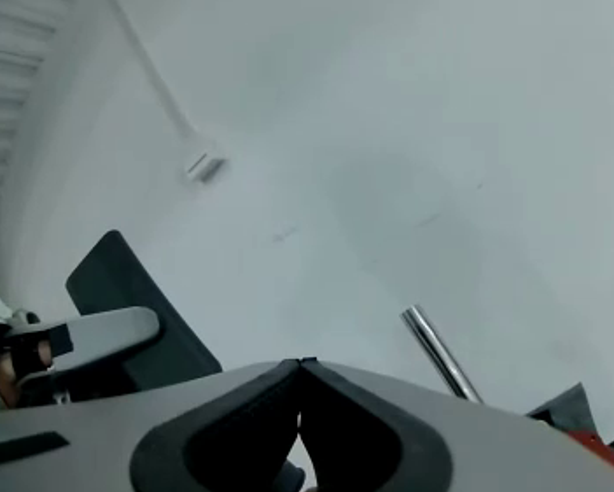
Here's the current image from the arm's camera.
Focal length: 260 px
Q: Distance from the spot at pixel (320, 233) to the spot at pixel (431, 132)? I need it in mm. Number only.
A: 297
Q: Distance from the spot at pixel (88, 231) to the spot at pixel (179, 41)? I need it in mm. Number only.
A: 750
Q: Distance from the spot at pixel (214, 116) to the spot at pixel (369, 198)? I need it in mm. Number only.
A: 418
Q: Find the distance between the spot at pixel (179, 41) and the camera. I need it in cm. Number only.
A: 55.9
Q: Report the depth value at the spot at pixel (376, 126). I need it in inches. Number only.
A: 18.6
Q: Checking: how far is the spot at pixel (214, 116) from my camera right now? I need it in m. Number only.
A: 0.571
